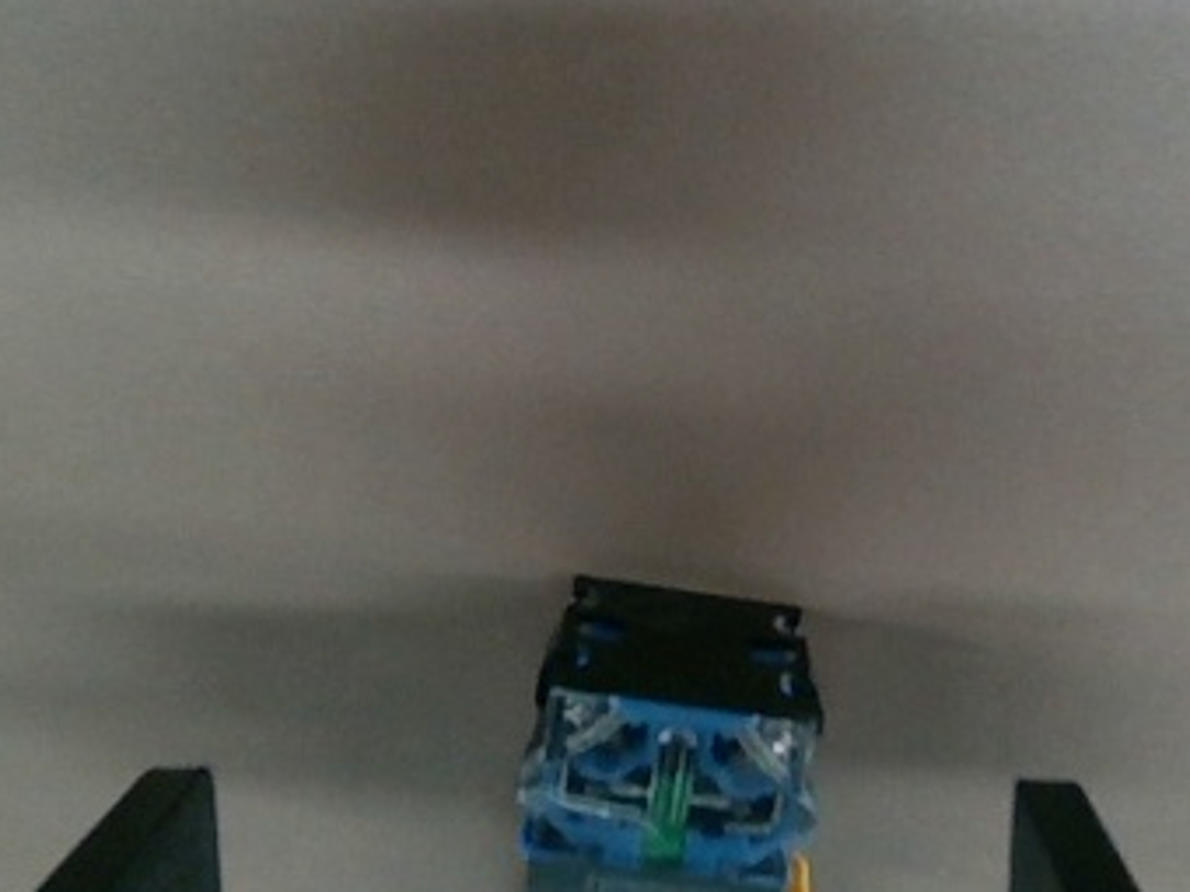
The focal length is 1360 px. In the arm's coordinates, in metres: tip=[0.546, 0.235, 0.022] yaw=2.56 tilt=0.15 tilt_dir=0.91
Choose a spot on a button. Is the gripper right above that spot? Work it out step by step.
Button: pixel (656, 879)
Where the gripper would land: (627, 804)
Gap right in the picture ≈ 0.004 m
Gap up in the picture ≈ -0.011 m
Picture right, in the arm's axes = (cos(yaw), sin(yaw)) = (cos(2.56), sin(2.56)) = (-0.836, 0.549)
Picture up, in the arm's axes = (-sin(yaw), cos(yaw)) = (-0.549, -0.836)
Move = gap right × picture right + gap up × picture up = 0.004 × (-0.836, 0.549) + (-0.011) × (-0.549, -0.836) = (0.003, 0.011) m
Goal = tip + move = (0.546, 0.235) + (0.003, 0.011) = (0.549, 0.246) m
Distance to move = √(0.003² + 0.011²) = 0.011 m
Lined up (within 0.02 m)? 0.011 < 0.02, so yes
